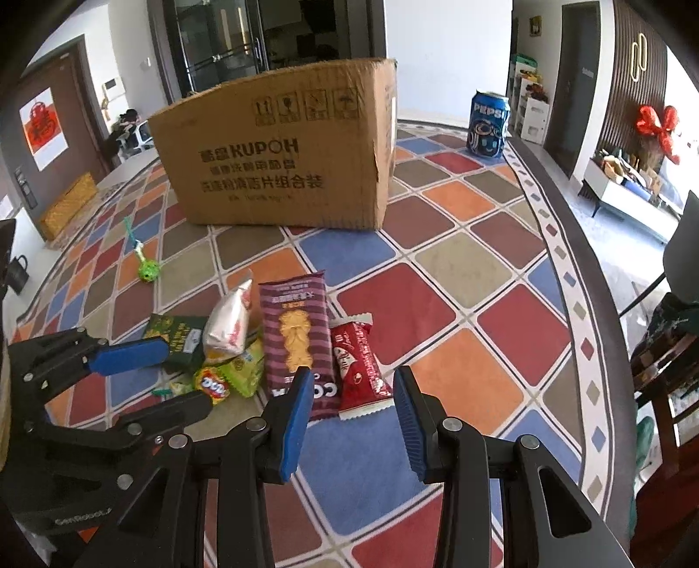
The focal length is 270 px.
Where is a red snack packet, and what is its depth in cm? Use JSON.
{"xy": [367, 393], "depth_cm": 14.3}
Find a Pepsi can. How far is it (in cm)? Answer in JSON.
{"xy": [489, 109], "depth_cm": 28.0}
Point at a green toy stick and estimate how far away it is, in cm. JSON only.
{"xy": [149, 269], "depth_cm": 21.8}
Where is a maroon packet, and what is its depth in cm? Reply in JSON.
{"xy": [295, 304], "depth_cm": 16.5}
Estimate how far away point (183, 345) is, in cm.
16.8
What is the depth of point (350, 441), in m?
0.138
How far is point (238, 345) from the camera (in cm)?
15.6
